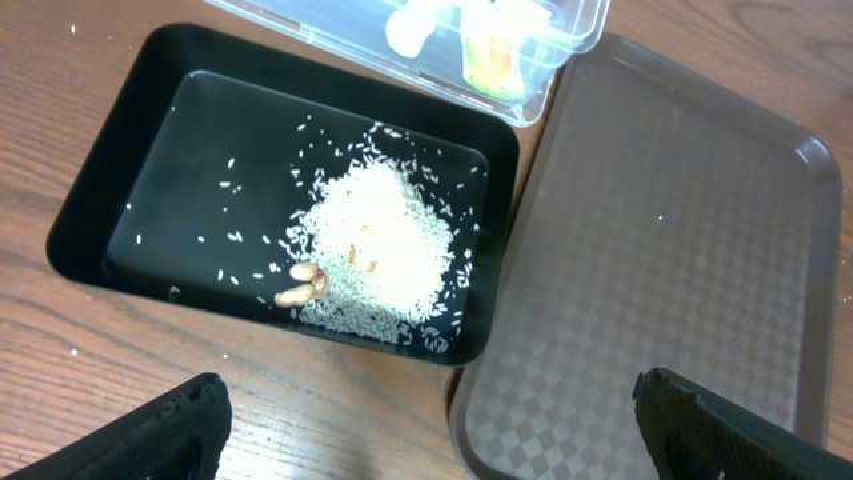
- The gripper should point straight at the black tray at pixel (220,95). How far must it move in each in-plane direction? Roughly is fine.
- 0.16 m left; 0.03 m up.
- find the forward offset of the black tray at pixel (220,95) from the fingertips along the gripper's axis
Roughly is fine.
- 0.27 m.
